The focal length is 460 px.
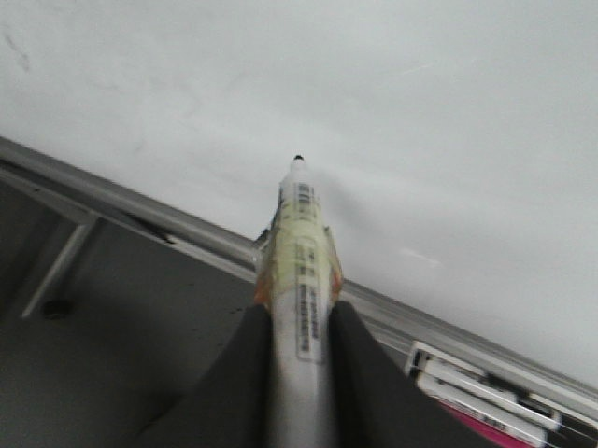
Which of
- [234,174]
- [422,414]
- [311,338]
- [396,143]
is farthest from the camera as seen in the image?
[234,174]

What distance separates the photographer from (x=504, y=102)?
17.7 centimetres

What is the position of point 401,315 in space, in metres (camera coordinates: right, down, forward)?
(0.057, 0.059, 0.266)

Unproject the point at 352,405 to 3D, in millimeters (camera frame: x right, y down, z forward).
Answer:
(9, 33, 78)

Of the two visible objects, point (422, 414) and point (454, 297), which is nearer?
point (422, 414)

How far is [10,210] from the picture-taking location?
1.13 metres

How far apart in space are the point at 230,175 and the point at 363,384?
0.680ft

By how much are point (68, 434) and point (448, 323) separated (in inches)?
46.51

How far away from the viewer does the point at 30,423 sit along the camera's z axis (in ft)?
3.77

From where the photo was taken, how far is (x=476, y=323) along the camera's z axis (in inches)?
9.74

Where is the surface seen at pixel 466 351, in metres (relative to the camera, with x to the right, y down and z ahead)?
(0.091, 0.076, 0.254)

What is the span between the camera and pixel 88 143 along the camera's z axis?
317mm

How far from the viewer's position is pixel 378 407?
7.1 cm

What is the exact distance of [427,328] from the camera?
0.858 ft

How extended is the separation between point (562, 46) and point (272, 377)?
147mm

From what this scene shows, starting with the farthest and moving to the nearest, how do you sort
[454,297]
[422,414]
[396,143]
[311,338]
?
[454,297]
[396,143]
[311,338]
[422,414]

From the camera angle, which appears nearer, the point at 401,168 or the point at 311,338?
the point at 311,338

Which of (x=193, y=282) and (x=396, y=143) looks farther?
(x=193, y=282)

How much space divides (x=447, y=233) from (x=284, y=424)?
0.526 ft

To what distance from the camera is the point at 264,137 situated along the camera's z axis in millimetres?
244

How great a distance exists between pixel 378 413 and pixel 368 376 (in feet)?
0.04

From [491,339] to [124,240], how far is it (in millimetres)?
1193

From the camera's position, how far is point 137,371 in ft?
3.77
